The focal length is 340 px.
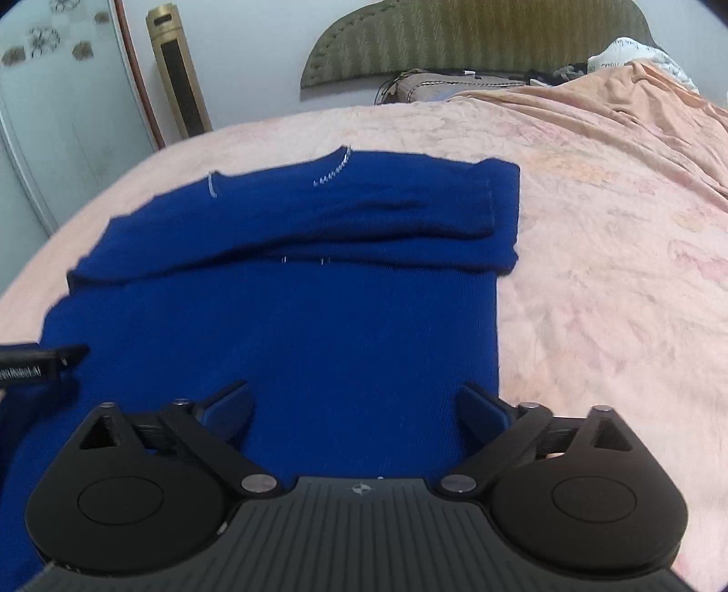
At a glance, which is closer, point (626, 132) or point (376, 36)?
point (626, 132)

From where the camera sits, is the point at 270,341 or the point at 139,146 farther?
the point at 139,146

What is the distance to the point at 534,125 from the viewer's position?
0.417 metres

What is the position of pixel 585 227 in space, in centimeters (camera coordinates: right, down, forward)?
(18.6, -6.4, 23.1)

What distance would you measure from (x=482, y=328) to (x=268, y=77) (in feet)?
4.862

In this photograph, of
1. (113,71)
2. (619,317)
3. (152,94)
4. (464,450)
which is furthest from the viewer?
(152,94)

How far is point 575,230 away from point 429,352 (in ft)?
0.568

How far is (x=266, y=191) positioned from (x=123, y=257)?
0.566 ft

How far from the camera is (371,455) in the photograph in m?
0.139

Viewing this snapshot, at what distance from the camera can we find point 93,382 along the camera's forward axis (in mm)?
189

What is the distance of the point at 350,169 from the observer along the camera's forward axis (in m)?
0.347

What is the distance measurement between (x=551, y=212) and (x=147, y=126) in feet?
5.648

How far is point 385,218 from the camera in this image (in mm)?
247

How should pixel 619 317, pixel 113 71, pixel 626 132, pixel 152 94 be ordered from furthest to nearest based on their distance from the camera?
pixel 152 94
pixel 113 71
pixel 626 132
pixel 619 317

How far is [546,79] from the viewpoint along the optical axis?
833 millimetres

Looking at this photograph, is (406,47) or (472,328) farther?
(406,47)

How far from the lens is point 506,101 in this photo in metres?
0.503

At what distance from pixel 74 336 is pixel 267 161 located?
334 mm

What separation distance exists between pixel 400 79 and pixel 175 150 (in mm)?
912

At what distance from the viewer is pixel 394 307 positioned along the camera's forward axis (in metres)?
0.199

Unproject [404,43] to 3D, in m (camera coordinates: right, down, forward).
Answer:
(0.179, -1.065, 1.074)

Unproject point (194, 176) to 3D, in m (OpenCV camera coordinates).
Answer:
(-0.258, -0.199, 0.456)

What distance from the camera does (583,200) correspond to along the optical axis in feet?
0.842
